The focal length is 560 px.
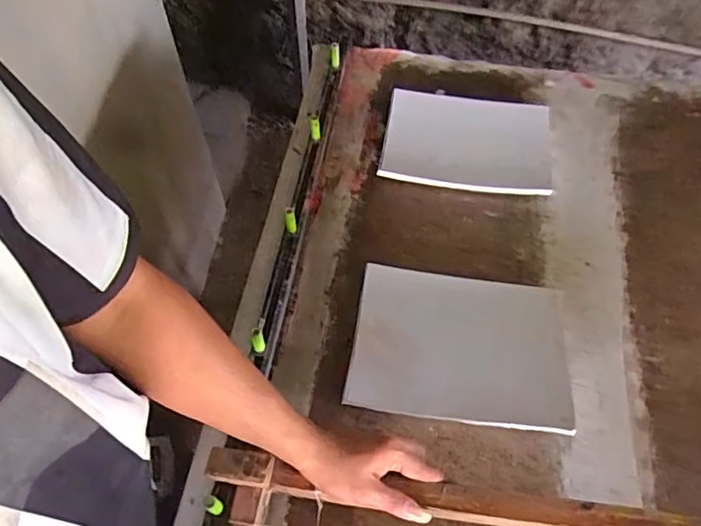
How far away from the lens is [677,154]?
0.907 meters

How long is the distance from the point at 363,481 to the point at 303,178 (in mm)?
462

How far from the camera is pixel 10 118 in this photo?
1.014ft

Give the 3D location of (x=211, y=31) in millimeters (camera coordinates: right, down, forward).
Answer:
(-428, -715, 1725)

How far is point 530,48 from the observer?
170.0 cm

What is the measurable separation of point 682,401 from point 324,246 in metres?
0.501

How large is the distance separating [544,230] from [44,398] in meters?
0.693

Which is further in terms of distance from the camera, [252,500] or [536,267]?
[536,267]

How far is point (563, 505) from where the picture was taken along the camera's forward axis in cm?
54.9

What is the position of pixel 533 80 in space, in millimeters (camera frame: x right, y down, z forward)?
(324, -322, 988)

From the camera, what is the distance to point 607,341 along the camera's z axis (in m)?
0.727

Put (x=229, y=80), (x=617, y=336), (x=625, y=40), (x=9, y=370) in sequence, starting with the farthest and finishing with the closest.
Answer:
(x=229, y=80) > (x=625, y=40) > (x=617, y=336) > (x=9, y=370)

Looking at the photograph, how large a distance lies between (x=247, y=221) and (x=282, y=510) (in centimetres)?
132.1

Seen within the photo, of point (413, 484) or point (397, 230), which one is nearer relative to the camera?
point (413, 484)

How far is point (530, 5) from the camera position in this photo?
1.567m

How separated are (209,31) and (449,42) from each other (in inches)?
29.03

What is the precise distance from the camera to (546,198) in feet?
2.756

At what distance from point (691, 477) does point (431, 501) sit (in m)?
0.313

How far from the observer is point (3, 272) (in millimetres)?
301

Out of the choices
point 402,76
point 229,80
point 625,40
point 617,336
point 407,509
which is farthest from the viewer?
point 229,80

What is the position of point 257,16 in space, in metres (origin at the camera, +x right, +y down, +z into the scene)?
(-0.278, -0.740, 1.680)

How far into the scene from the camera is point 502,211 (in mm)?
836
